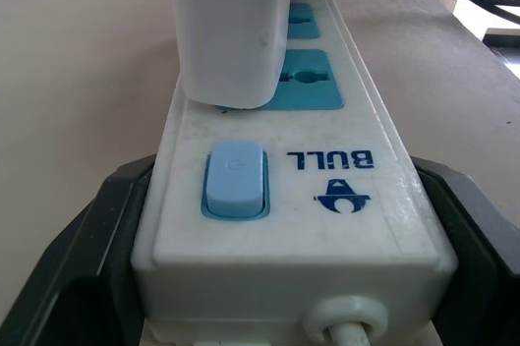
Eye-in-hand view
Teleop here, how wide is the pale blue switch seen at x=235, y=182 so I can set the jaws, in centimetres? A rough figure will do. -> ~1 centimetre
